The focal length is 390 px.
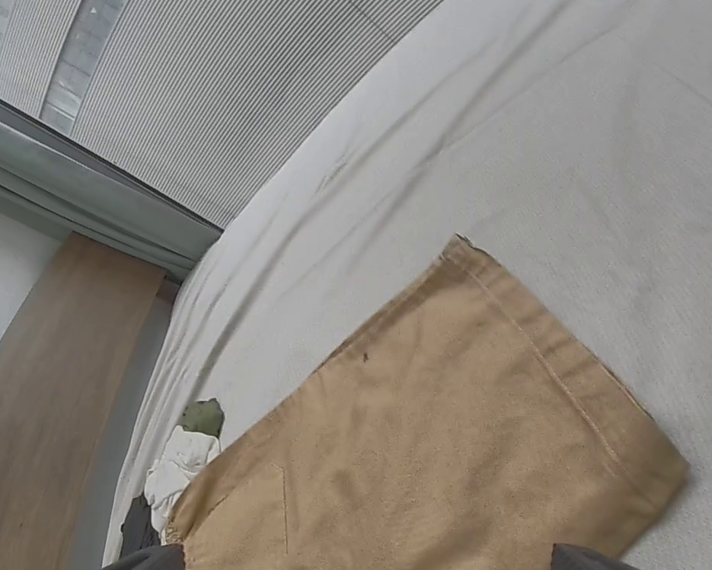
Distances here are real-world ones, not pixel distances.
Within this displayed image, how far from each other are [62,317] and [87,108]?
678mm

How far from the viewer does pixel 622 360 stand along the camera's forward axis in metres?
0.17

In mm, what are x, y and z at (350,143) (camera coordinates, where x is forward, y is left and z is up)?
(715, 10, 258)

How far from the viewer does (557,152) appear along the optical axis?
295 mm

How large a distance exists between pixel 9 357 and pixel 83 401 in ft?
0.85

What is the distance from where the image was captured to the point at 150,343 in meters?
1.29

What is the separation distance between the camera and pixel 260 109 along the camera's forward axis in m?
1.16

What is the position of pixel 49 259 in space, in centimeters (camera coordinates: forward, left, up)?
(122.2, 109.5, 12.9)

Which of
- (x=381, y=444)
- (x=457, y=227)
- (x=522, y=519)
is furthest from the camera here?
(x=457, y=227)

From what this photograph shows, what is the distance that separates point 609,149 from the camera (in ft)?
0.83

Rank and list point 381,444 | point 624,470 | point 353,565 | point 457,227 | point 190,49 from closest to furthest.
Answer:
point 624,470 < point 353,565 < point 381,444 < point 457,227 < point 190,49

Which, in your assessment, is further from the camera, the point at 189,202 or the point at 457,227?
the point at 189,202

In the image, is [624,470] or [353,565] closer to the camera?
[624,470]

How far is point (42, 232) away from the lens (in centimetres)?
124.3

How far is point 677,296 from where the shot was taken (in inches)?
6.63

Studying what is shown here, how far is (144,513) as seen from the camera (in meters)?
0.55

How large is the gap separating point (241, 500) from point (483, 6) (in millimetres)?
815

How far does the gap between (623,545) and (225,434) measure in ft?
1.65

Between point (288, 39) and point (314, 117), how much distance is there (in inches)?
9.41

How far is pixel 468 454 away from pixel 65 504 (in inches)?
43.28

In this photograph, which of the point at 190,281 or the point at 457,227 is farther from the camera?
the point at 190,281

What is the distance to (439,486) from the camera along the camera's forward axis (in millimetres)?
206

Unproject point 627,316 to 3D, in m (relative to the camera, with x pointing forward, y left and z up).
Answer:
(0.186, -0.146, -0.012)
